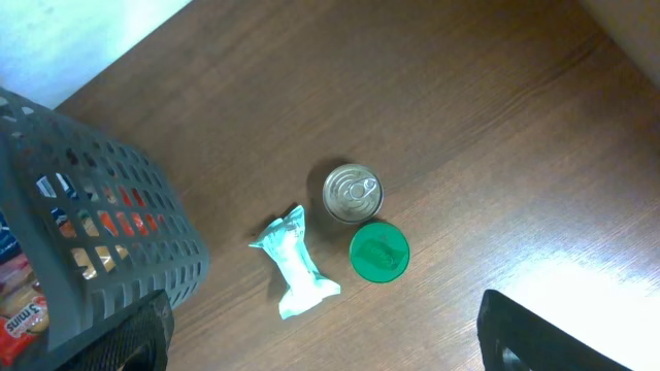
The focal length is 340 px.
Query: which way to nudge the arm for the teal packet at [297, 265], left or right
Result: left
Query: Looking at the image, is the tin can at [352, 193] situated on the gripper's left or right?
Result: right
Query: The green-lidded jar at [378, 253] - right of the hand or not? Return a boolean.
Result: true
Query: How far must the jaws travel forward to reach the level of the tin can at [352, 193]? Roughly is fine.
Result: around 309 mm
Query: Looking at this photo, what's the depth of the green-lidded jar at [378, 253]? Roughly is fine.
Result: around 362 mm
